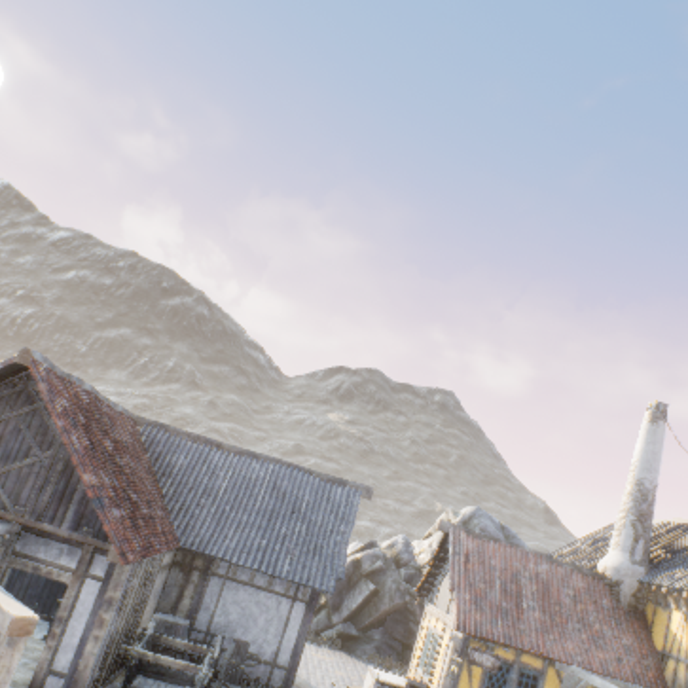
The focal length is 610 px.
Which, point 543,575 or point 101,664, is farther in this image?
point 543,575

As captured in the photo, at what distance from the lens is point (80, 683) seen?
35.1 feet

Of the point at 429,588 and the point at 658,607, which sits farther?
the point at 429,588

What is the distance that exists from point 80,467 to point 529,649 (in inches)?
517

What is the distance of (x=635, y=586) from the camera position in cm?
1891

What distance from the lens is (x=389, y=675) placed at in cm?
1831

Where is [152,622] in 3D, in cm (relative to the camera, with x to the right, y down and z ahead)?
(-476, 703, 1465)

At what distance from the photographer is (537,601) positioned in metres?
17.8

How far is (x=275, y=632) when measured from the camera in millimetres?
16051

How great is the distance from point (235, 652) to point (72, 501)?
23.0 feet

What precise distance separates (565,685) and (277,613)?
333 inches

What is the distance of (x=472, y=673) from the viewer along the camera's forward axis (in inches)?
648

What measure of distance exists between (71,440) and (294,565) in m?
7.46

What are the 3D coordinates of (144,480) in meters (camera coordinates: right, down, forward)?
(-5.10, 3.61, 15.43)

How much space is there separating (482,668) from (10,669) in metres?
14.0

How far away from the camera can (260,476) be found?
59.8 feet

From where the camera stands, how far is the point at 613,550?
19.9m

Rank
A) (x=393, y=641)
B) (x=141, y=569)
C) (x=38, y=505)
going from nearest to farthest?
(x=38, y=505) → (x=141, y=569) → (x=393, y=641)

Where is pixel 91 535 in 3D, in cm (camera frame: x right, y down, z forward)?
(-469, 364, 1113)

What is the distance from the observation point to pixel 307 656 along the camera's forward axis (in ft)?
68.6

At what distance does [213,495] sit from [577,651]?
1155cm

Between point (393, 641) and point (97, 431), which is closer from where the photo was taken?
point (97, 431)

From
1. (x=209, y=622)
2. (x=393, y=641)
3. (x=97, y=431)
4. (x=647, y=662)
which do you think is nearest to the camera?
(x=97, y=431)
